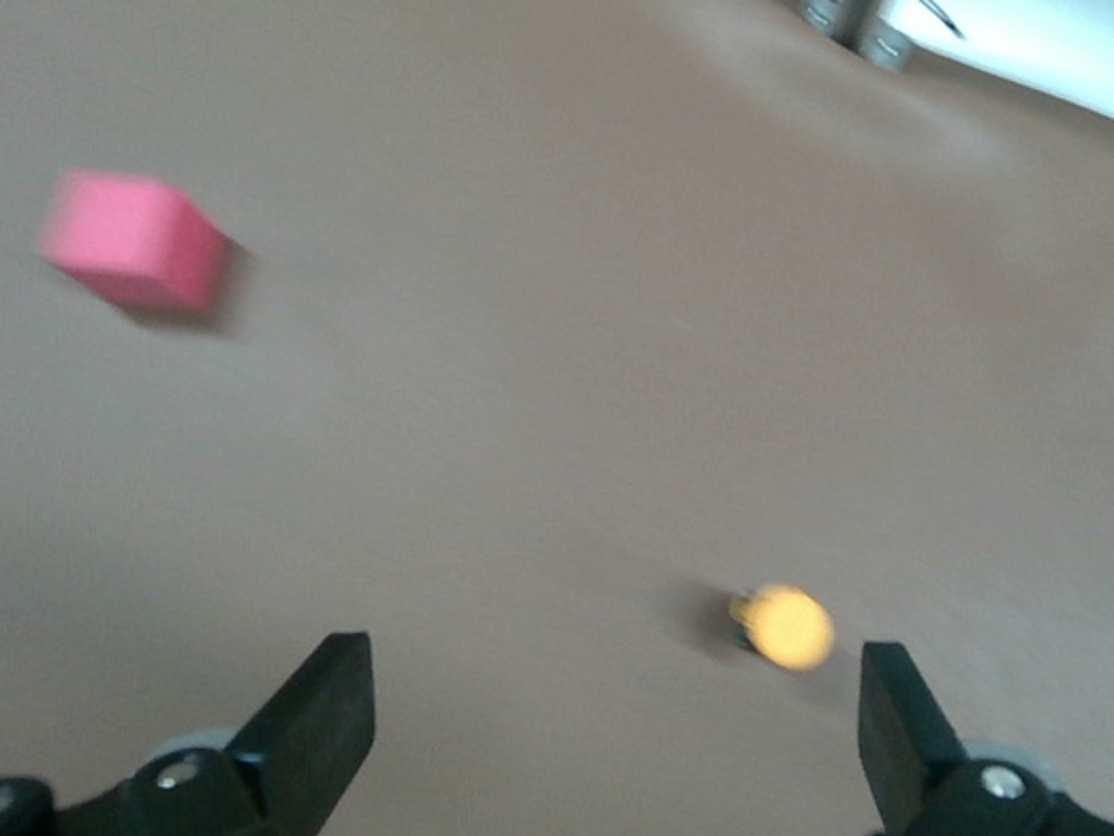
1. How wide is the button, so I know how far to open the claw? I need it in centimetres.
4.1
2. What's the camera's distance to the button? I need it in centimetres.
41.2
